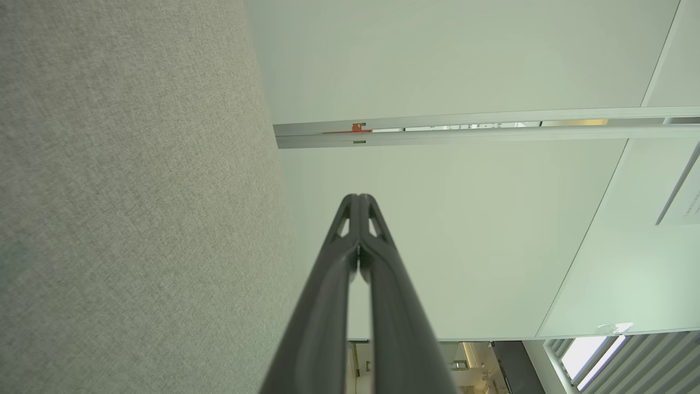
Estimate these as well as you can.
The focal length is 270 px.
Between pixel (76, 104) and pixel (575, 265), the one more in the foreground is pixel (76, 104).
The distance of pixel (575, 265) from pixel (83, 306) is about 124 cm.
Between pixel (529, 120) and pixel (353, 83), the distance is 46 cm.
Pixel (83, 306) lies at roughly 13 cm from the camera.
Comparing pixel (567, 158) and pixel (490, 21), the smaller distance from the camera belongs to pixel (490, 21).
Pixel (353, 83) appears at a camera distance of 67 cm.
The direct distance between pixel (490, 21) and pixel (76, 104) works out to 72 cm.
The image puts pixel (529, 120) at a depth of 68 cm.
